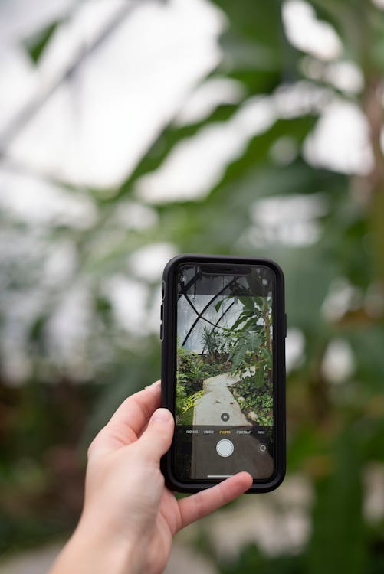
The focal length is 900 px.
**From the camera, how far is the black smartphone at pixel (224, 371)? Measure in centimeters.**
61.3cm

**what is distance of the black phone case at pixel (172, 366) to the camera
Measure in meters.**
0.591m

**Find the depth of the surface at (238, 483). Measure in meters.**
0.585m

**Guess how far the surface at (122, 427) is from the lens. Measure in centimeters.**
60.0cm

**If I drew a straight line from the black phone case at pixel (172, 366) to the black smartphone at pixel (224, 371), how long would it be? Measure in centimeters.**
4.2cm

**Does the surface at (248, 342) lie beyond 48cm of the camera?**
Yes

